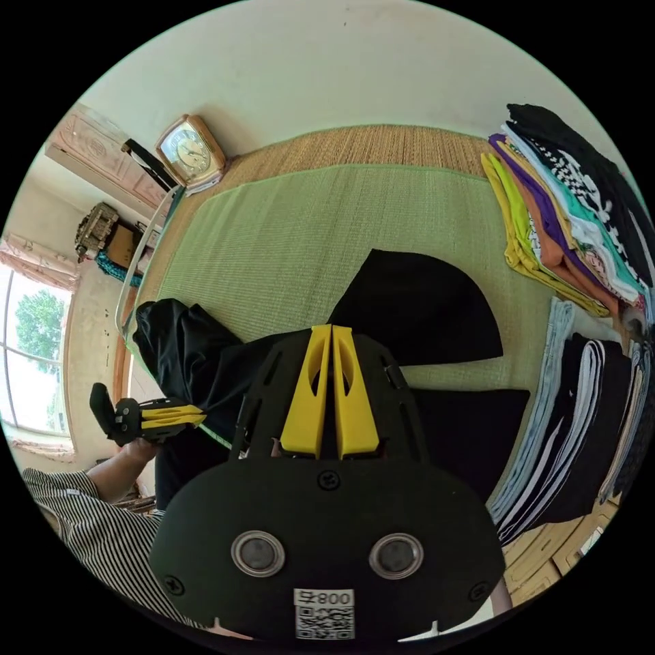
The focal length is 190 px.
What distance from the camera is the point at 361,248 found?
264 millimetres

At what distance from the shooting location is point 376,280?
9.42 inches

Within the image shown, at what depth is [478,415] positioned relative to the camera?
0.558ft

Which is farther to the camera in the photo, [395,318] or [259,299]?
[259,299]

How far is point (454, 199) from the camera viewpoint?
226 mm

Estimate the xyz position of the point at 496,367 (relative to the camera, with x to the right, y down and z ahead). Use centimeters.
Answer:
(20.0, 4.0, 17.8)

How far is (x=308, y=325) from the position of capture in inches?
10.52

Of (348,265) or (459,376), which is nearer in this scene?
(459,376)

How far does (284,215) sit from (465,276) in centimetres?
32.7

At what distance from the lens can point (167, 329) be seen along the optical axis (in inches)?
13.46

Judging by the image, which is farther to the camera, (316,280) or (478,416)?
(316,280)

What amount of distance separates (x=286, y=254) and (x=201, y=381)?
256mm

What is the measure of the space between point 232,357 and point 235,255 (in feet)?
0.694

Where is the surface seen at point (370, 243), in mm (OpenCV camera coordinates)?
(58, -134, 261)

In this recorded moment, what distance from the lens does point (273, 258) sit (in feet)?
1.014

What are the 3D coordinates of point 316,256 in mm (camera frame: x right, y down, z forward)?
(-23, -121, 284)

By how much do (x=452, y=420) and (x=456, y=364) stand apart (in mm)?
65

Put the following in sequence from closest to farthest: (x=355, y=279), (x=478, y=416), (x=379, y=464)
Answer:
1. (x=379, y=464)
2. (x=478, y=416)
3. (x=355, y=279)

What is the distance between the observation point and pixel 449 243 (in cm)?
22.2

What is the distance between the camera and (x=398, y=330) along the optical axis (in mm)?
217

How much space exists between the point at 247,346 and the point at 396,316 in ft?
0.705

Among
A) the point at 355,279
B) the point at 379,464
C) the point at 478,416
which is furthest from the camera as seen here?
the point at 355,279

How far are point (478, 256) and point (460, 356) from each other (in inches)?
5.67
